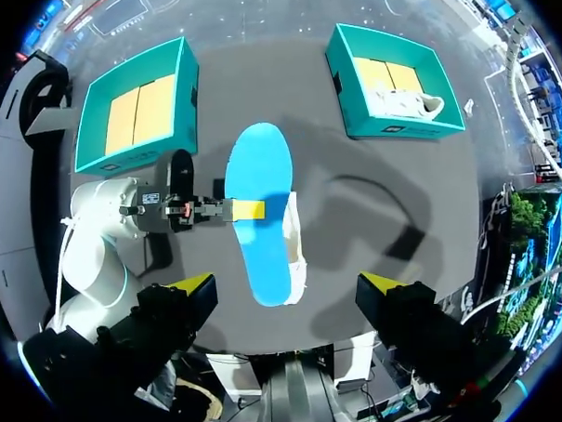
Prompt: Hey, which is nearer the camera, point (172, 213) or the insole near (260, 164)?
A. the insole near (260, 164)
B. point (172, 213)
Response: B

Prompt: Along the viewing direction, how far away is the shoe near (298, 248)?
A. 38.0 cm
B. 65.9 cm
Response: A

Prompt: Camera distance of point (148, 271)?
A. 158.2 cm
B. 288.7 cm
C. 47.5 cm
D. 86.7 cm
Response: C

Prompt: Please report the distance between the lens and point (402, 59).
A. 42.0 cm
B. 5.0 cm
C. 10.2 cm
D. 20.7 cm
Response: A

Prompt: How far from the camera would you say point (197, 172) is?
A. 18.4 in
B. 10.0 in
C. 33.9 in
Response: A

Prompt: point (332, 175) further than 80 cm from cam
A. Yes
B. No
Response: B

